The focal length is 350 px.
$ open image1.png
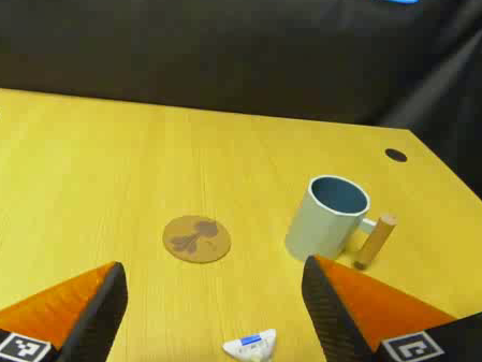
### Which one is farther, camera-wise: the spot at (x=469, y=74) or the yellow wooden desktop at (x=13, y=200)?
the spot at (x=469, y=74)

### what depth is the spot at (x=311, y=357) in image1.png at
0.302 m

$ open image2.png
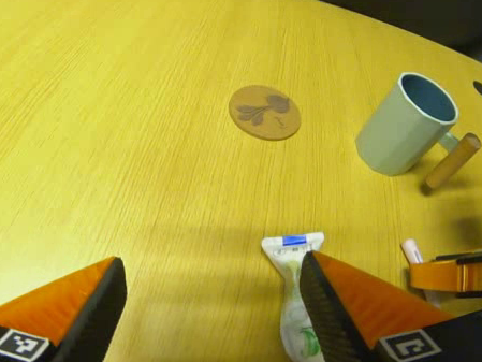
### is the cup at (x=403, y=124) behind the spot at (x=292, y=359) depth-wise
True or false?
true

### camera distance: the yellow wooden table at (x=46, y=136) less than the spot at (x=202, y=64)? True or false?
true

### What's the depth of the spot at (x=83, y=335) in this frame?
0.091 m

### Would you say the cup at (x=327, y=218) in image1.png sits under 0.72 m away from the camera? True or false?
true

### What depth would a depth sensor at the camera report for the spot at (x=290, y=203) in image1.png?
0.510 m

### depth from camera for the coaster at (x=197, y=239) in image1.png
0.408 m

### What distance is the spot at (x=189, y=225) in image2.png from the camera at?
0.283 m

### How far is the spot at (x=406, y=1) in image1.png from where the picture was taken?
0.588 m

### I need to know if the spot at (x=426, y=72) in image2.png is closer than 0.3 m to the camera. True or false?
false

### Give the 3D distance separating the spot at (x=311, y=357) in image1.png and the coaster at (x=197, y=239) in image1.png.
0.205 m

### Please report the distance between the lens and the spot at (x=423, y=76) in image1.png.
0.736 m

